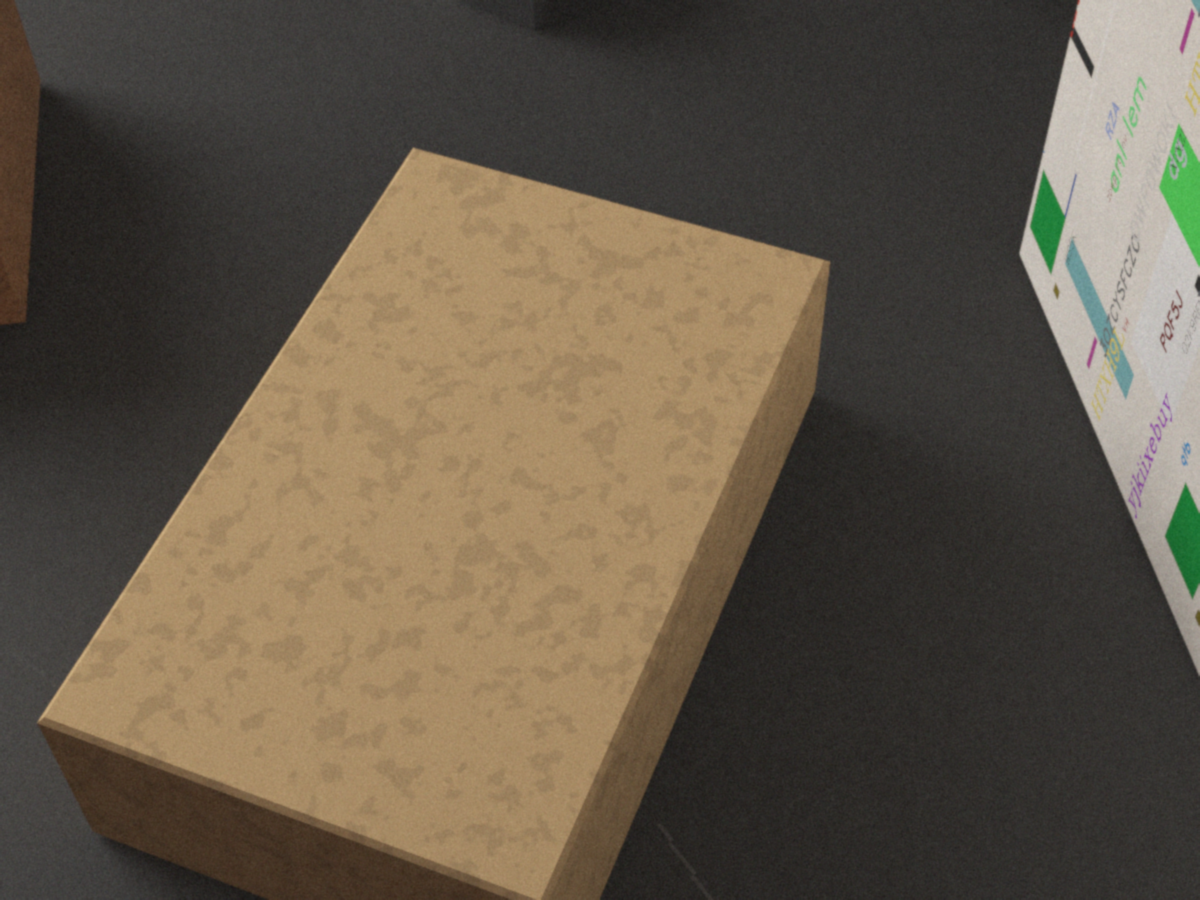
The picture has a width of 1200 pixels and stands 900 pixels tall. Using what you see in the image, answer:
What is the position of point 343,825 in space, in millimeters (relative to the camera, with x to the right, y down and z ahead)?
(-32, 47, 234)

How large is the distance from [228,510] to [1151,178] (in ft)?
0.461

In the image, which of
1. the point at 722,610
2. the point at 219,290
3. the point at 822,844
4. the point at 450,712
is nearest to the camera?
the point at 450,712

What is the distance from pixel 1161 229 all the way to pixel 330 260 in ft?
0.476

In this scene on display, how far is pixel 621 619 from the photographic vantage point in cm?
25.1

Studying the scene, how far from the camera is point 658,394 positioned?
275 mm

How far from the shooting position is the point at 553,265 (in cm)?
29.1

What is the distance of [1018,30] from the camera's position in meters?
0.372

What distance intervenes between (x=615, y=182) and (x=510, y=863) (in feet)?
0.510

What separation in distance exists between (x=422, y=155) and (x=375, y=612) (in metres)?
0.088

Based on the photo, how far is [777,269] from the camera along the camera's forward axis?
11.40 inches

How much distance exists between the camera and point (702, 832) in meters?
0.268

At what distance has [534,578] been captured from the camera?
0.838 feet

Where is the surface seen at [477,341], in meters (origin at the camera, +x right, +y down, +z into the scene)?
(-0.018, -0.016, 0.281)

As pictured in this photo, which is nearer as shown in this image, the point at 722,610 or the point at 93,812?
the point at 93,812

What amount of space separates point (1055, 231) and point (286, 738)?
0.156 metres

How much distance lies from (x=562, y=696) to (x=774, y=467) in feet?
0.229

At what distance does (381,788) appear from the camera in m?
0.237

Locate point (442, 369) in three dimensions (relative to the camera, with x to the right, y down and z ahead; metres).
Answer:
(-0.023, -0.012, 0.278)

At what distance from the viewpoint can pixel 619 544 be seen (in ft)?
0.849

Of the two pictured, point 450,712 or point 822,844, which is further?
point 822,844

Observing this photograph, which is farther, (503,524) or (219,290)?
(219,290)

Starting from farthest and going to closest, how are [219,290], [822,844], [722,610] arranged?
[219,290] > [722,610] > [822,844]
